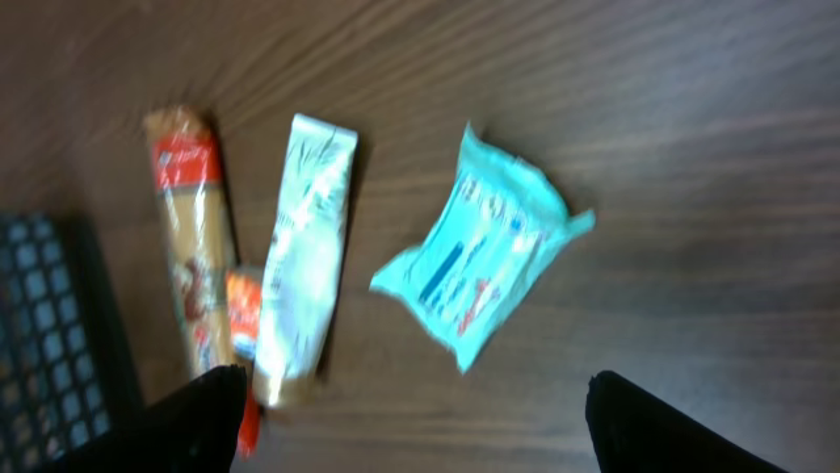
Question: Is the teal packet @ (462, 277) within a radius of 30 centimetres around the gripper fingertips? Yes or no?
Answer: yes

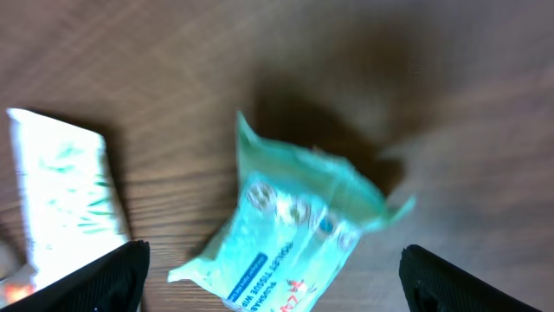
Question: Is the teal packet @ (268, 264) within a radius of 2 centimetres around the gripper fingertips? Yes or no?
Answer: no

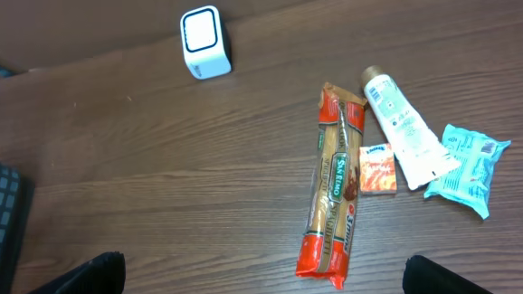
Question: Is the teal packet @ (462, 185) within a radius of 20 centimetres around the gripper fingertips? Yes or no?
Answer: no

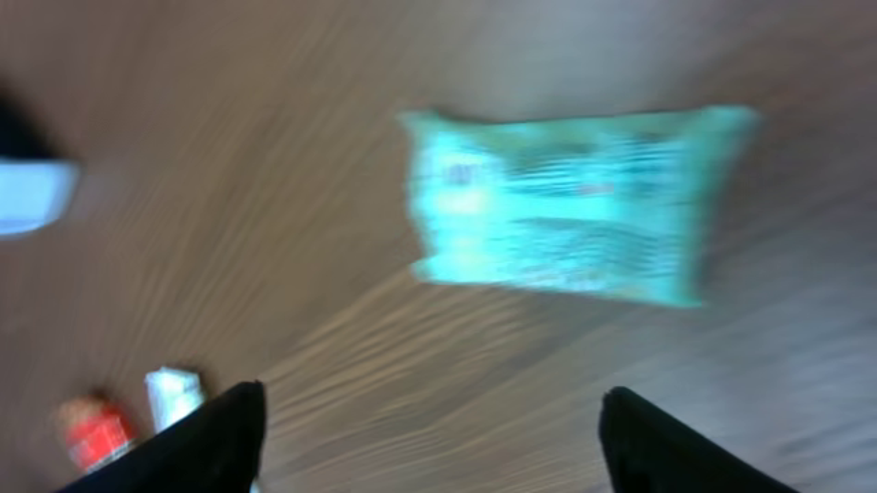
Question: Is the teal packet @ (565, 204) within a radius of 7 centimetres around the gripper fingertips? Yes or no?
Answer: no

